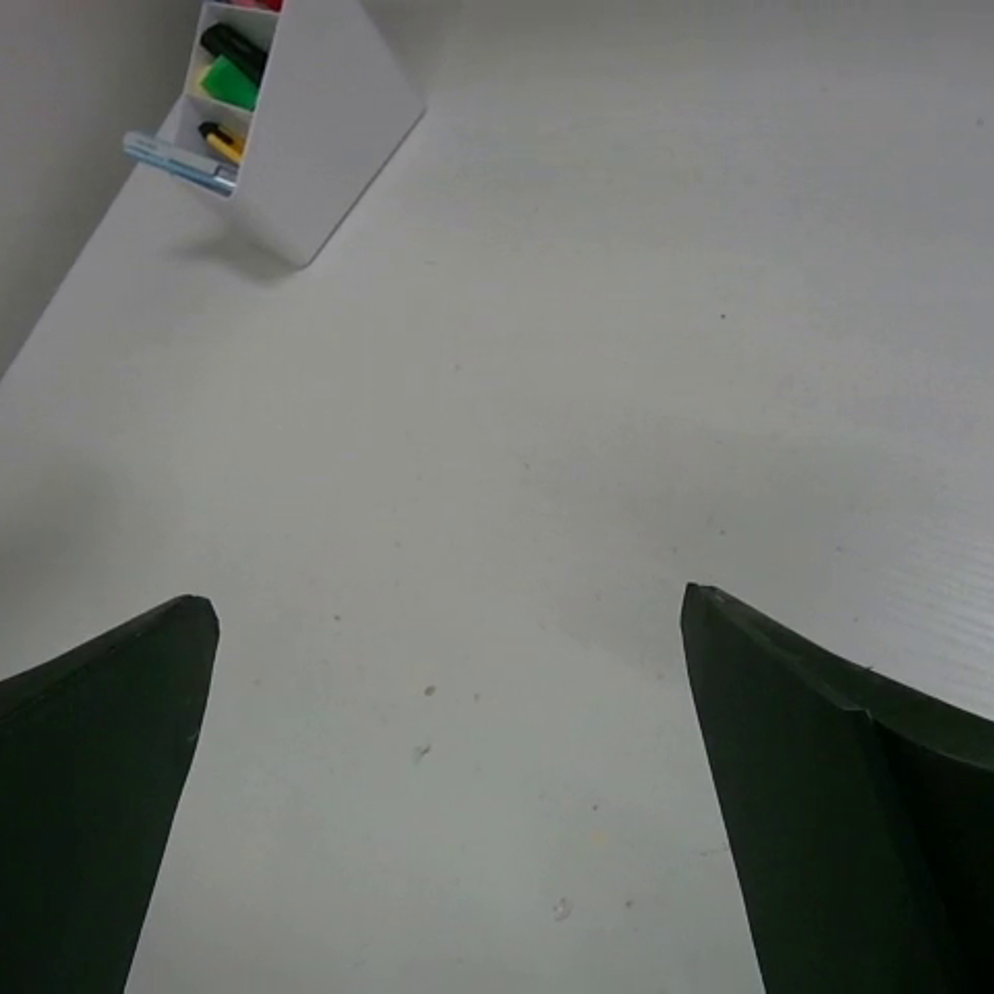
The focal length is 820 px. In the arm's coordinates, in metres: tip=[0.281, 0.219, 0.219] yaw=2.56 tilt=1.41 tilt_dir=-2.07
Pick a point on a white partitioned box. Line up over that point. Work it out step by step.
White partitioned box: at (336, 104)
Going straight down, the gripper lands at: (713, 786)
Offset right in the picture ~ -0.149 m
Offset up in the picture ~ 0.398 m
Picture right, in the arm's axes = (cos(yaw), sin(yaw)) = (cos(2.56), sin(2.56)) = (-0.836, 0.549)
Picture up, in the arm's axes = (-sin(yaw), cos(yaw)) = (-0.549, -0.836)
Move = offset right * picture right + offset up * picture up = -0.149 * (-0.836, 0.549) + 0.398 * (-0.549, -0.836) = (-0.094, -0.415) m
Goal = tip + move = (0.281, 0.219) + (-0.094, -0.415) = (0.187, -0.196) m
Distance to move = sqrt((-0.094)**2 + (-0.415)**2) = 0.426 m
Lined up already (within 0.02 m)? 0.426 >= 0.02, so no
